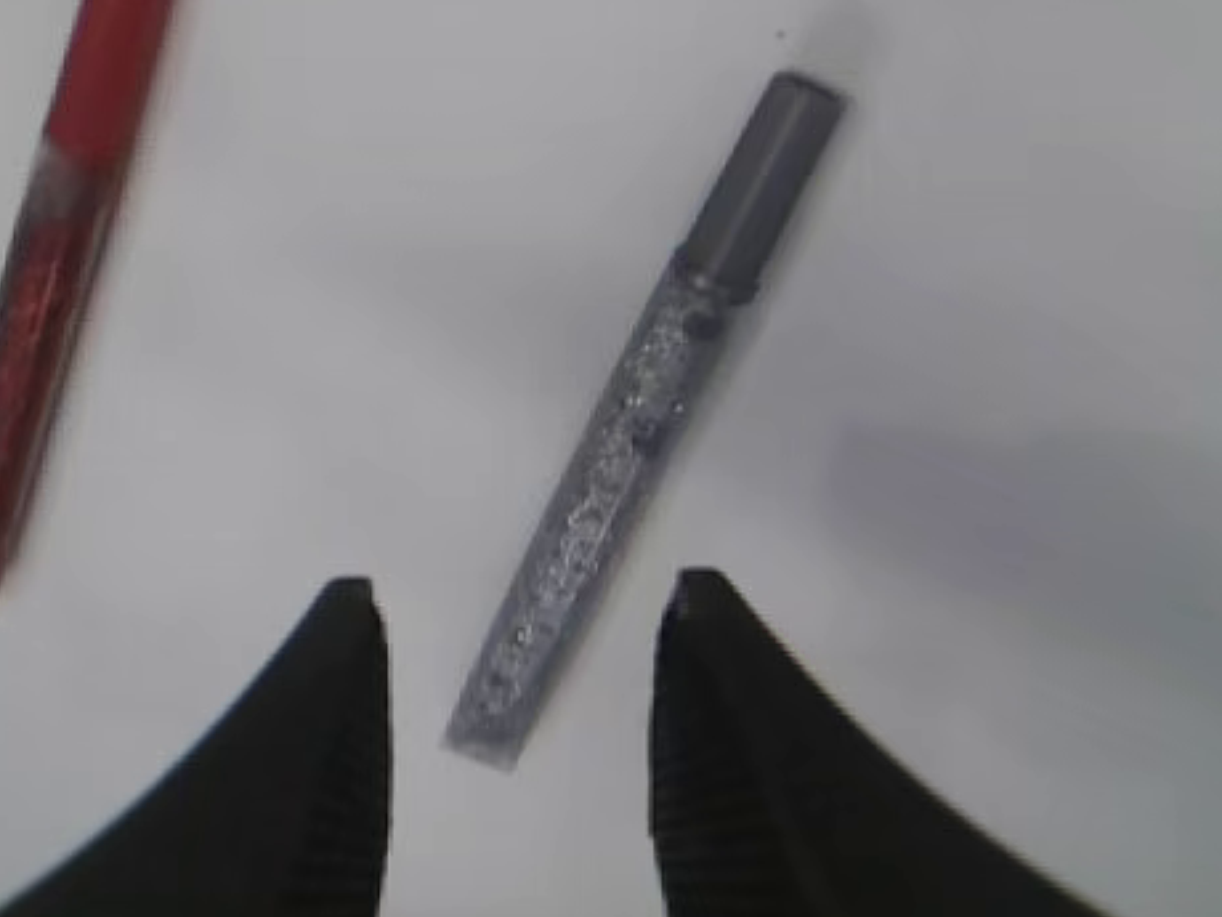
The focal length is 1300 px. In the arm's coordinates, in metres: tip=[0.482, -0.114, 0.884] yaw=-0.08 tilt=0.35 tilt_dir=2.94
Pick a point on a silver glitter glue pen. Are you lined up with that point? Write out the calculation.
Silver glitter glue pen: pixel (652, 402)
Where the gripper would land: (692, 310)
Error right in the picture ≈ -0.005 m
Error up in the picture ≈ -0.015 m
Picture right, in the arm's axes = (cos(yaw), sin(yaw)) = (cos(-0.08), sin(-0.08)) = (0.997, -0.080)
Picture up, in the arm's axes = (-sin(yaw), cos(yaw)) = (0.080, 0.997)
Move = error right · picture right + error up · picture up = -0.005 · (0.997, -0.080) + (-0.015) · (0.080, 0.997) = (-0.006, -0.015) m
Goal = tip + move = (0.482, -0.114) + (-0.006, -0.015) = (0.476, -0.129) m
Distance to move = √((-0.006)² + (-0.015)²) = 0.016 m
Lined up (within 0.02 m)? 0.016 < 0.02, so yes
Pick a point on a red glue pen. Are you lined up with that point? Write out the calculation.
Red glue pen: pixel (54, 272)
Where the gripper would land: (692, 310)
Error right in the picture ≈ -0.111 m
Error up in the picture ≈ -0.006 m (measured in the arm's xy plane; from this camera angle, the point appears above the landing spot)
Picture right, in the arm's axes = (cos(yaw), sin(yaw)) = (cos(-0.08), sin(-0.08)) = (0.997, -0.080)
Picture up, in the arm's axes = (-sin(yaw), cos(yaw)) = (0.080, 0.997)
Move = error right · picture right + error up · picture up = -0.111 · (0.997, -0.080) + (-0.006) · (0.080, 0.997) = (-0.111, 0.003) m
Goal = tip + move = (0.482, -0.114) + (-0.111, 0.003) = (0.371, -0.111) m
Distance to move = √((-0.111)² + 0.003²) = 0.111 m
Lined up (within 0.02 m)? 0.111 ≥ 0.02, so no
